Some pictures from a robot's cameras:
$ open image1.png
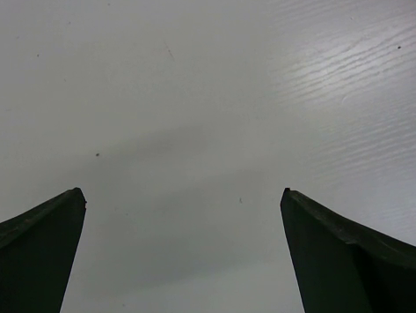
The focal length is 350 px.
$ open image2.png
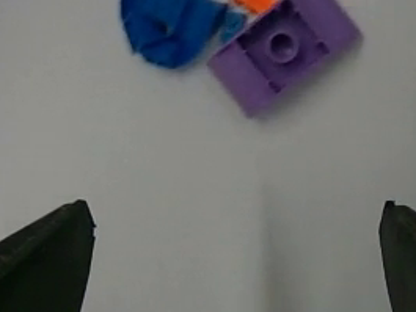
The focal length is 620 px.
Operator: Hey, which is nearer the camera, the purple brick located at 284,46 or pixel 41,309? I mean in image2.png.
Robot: Pixel 41,309.
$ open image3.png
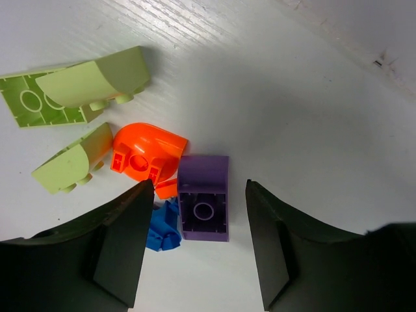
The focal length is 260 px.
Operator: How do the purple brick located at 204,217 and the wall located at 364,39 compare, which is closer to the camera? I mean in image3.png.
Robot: The wall.
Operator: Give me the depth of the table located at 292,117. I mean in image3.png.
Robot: 14.9 cm.
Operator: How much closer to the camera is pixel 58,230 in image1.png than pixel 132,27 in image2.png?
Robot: 16.2 cm.
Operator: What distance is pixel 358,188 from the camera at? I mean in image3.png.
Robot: 16.7 cm.
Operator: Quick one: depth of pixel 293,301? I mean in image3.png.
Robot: 7.3 cm.
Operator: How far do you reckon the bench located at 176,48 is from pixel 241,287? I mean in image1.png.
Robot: 20.5 cm.
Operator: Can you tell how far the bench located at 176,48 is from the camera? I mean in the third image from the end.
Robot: 27.6 cm.
